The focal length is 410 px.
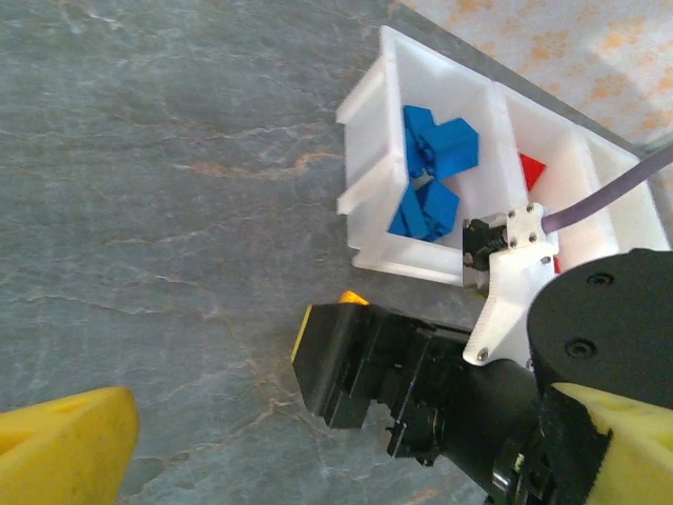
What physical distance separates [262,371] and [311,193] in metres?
0.142

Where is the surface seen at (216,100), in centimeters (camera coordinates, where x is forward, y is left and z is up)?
(31.0, 8.7, 11.5)

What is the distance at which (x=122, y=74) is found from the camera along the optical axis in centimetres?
28.0

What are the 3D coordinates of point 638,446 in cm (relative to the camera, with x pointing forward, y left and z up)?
(6.4, -4.8, -3.0)

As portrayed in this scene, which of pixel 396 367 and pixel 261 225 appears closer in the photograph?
pixel 396 367

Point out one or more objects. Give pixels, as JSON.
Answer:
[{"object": "brick", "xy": [353, 298]}]

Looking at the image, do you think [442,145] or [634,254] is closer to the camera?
[634,254]

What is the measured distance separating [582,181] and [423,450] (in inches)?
12.88

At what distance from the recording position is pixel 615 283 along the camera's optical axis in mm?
112

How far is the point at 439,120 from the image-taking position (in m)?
0.388

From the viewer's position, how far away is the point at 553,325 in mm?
109

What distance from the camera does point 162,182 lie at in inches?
10.54

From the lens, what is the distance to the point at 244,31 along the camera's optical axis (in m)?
0.349

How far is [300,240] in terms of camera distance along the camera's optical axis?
0.998 ft

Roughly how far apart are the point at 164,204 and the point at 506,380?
0.219m

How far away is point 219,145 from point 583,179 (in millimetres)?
337

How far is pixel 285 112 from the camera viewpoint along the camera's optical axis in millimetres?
340

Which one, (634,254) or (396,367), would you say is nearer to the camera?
(634,254)
